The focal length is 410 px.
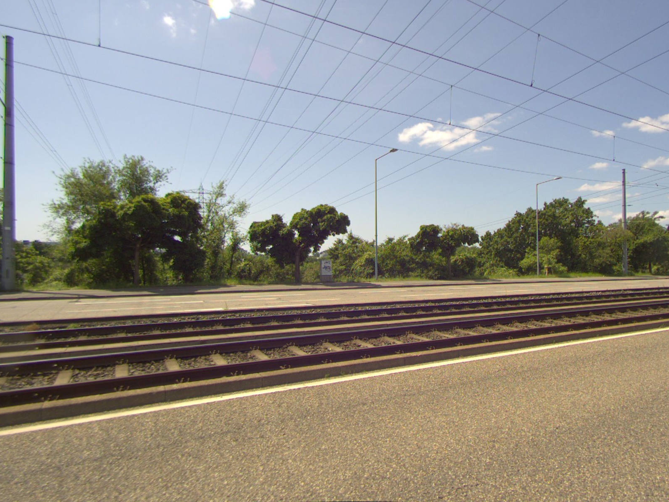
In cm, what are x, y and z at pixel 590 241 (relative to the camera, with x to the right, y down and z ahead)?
(2787, -99, 4326)

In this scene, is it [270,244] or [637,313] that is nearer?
[637,313]

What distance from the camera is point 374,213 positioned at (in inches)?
1153

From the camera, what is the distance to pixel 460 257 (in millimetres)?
37871

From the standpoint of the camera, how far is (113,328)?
29.3 feet

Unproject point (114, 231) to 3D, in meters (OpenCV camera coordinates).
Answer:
(-11.18, -0.97, 21.72)

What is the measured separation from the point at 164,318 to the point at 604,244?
4605 centimetres

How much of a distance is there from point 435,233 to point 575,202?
26217mm

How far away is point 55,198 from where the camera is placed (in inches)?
961

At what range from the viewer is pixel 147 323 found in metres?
9.27

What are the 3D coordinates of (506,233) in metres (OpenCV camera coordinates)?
(19.99, -2.00, 46.75)

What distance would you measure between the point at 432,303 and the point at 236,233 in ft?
67.6

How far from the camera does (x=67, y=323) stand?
30.4ft

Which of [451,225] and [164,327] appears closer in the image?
[164,327]

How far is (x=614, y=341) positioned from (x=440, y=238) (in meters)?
26.4

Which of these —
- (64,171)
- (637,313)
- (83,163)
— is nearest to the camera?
(637,313)

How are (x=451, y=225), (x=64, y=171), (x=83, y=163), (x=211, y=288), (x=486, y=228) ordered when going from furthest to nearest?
(x=486, y=228)
(x=451, y=225)
(x=64, y=171)
(x=83, y=163)
(x=211, y=288)

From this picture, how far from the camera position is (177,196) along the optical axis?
2358 cm

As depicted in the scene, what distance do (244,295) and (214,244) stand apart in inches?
497

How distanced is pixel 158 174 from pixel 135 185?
163 centimetres

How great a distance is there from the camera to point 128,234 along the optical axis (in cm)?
2355

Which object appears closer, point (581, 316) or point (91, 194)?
point (581, 316)

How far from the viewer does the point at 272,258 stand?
27.7 m
